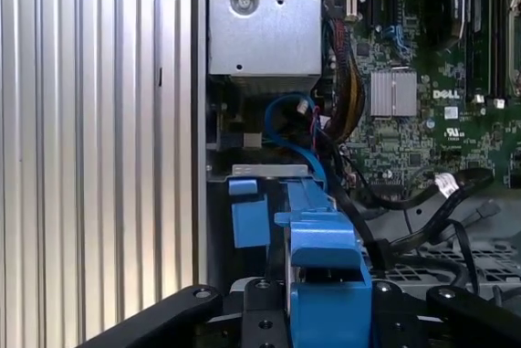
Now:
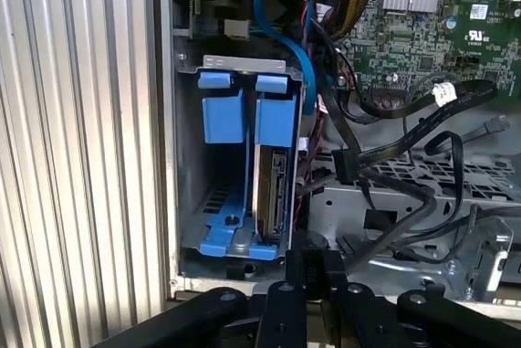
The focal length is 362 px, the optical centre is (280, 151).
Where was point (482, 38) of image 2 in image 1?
[458, 134]
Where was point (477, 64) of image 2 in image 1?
[459, 156]
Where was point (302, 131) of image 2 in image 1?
hidden
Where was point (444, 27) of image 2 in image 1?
[425, 127]
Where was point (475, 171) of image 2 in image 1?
[480, 256]
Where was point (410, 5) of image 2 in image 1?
[393, 111]
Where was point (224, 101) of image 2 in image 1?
[251, 206]
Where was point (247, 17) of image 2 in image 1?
[260, 130]
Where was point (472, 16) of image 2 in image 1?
[446, 117]
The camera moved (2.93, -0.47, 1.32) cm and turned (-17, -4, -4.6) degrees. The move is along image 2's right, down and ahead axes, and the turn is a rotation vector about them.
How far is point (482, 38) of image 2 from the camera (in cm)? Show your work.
In image 1: (458, 134)
Lens distortion: small
With the camera's turn undone = (458, 134) rotated by (17, 4, 4.6) degrees = (507, 36)
Parallax in x = 507 - 482 = 25 px
Pixels from centre = 507 - 280 = 227 px
Depth = (focal length * move right - pixels from centre * move ahead) / parallax = (362 * 2.93 - 227 * 1.32) / 25 = (1060.66 - 299.64) / 25 = 761.02 / 25 = 30.4 cm
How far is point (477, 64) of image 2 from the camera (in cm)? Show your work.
In image 1: (459, 156)
Lens distortion: small
With the camera's turn undone = (459, 156) rotated by (17, 4, 4.6) degrees = (502, 61)
Parallax in x = 502 - 477 = 25 px
Pixels from centre = 502 - 280 = 222 px
Depth = (focal length * move right - pixels from centre * move ahead) / parallax = (362 * 2.93 - 222 * 1.32) / 25 = (1060.66 - 293.04) / 25 = 767.62 / 25 = 30.7 cm
